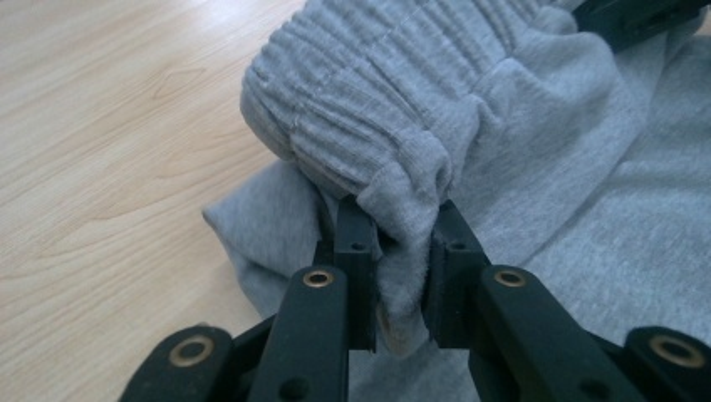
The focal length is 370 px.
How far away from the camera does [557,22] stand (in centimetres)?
11.2

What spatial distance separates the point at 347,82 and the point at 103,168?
13.9cm

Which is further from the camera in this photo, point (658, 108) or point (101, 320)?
point (658, 108)

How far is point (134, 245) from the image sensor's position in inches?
5.72

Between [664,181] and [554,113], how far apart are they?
0.253 feet

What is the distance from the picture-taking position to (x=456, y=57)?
0.098m

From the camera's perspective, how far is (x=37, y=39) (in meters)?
0.230

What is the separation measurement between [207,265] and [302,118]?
76mm

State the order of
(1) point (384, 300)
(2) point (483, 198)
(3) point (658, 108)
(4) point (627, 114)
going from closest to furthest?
(1) point (384, 300), (2) point (483, 198), (4) point (627, 114), (3) point (658, 108)

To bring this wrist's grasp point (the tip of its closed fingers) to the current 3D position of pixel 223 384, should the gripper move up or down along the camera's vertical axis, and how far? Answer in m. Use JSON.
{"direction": "down", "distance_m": 0.020}

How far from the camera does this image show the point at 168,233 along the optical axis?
5.81 inches

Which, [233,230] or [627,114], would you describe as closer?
[233,230]

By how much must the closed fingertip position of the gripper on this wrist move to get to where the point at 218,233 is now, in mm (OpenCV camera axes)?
(-55, 4, 8)

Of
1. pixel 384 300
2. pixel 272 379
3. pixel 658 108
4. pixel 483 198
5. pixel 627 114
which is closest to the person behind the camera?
pixel 272 379

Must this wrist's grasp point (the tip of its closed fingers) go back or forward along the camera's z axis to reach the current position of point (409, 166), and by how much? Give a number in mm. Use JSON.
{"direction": "back", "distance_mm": 24}

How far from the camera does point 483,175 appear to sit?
10.7 centimetres

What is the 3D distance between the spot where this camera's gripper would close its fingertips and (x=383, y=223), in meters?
0.022

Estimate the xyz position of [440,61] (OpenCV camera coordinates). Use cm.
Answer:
(2.2, -3.7, 9.7)

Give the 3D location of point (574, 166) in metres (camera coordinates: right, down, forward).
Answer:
(0.076, -0.012, 0.126)

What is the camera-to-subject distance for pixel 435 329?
0.083 meters

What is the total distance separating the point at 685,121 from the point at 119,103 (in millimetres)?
273

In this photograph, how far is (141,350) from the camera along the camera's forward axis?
0.404ft

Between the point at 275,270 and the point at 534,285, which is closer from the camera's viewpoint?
the point at 534,285

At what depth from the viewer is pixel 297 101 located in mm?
96

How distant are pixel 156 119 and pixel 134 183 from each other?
0.131ft

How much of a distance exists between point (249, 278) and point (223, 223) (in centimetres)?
2.0

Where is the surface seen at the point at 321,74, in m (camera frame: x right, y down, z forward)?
(-0.009, -0.033, 0.095)
